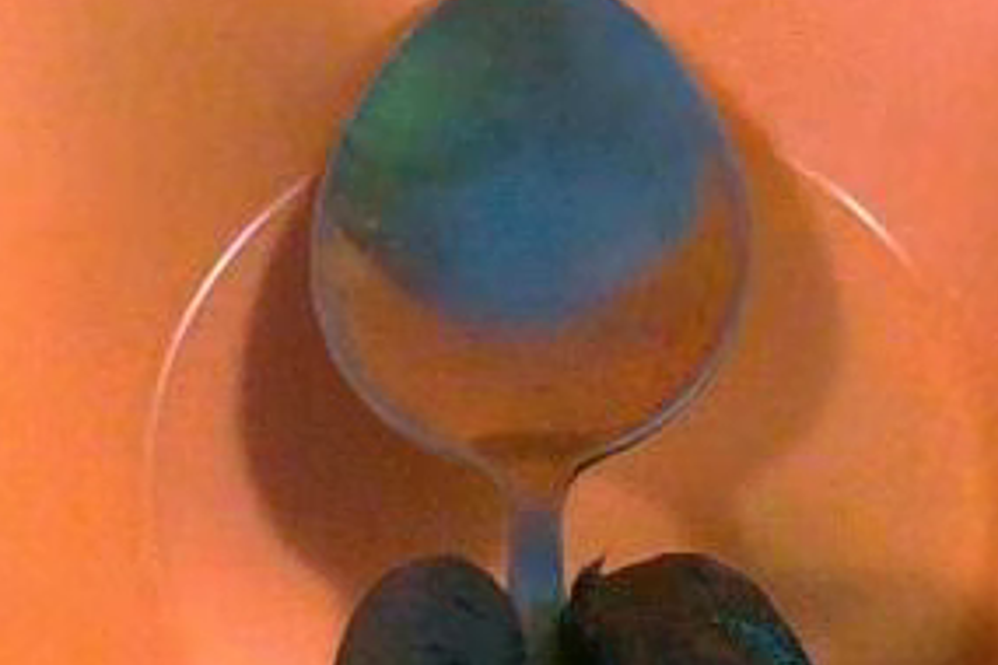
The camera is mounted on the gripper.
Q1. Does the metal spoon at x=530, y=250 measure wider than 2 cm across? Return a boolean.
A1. True

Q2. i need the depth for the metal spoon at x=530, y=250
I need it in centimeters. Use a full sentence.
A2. The estimated depth of the metal spoon at x=530, y=250 from the camera is 13.0 cm.

